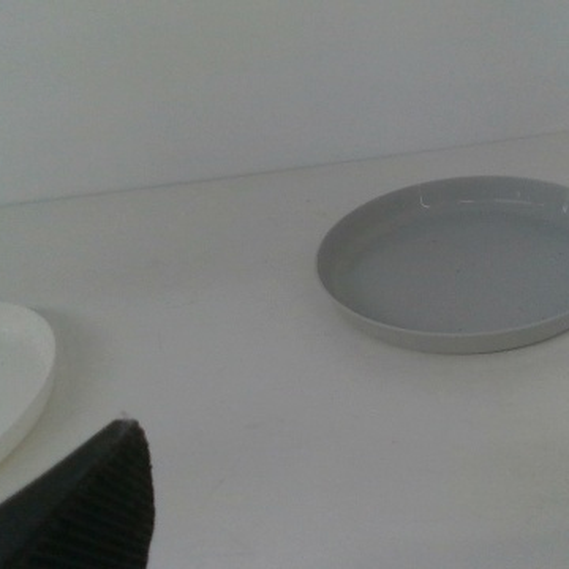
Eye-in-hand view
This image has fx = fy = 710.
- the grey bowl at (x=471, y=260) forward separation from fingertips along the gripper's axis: 329 mm
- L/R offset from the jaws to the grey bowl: right by 82 mm
